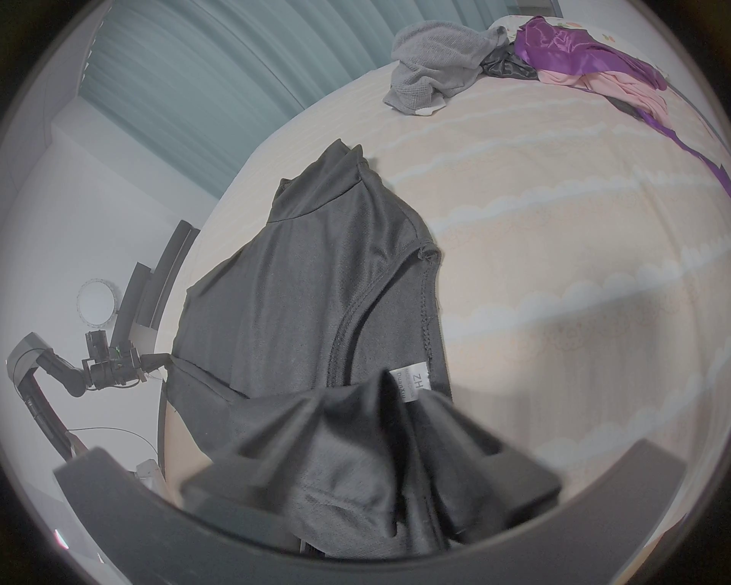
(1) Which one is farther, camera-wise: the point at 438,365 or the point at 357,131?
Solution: The point at 357,131.
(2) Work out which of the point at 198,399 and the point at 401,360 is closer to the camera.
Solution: The point at 401,360.
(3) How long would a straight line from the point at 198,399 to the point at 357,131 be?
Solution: ~44.8 centimeters.
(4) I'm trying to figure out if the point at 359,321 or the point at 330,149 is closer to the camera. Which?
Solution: The point at 359,321.
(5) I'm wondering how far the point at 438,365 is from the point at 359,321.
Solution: ~5.9 centimeters.
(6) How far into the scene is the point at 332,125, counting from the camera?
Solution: ~38.3 centimeters.
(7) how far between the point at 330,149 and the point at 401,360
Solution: ~29.0 centimeters.
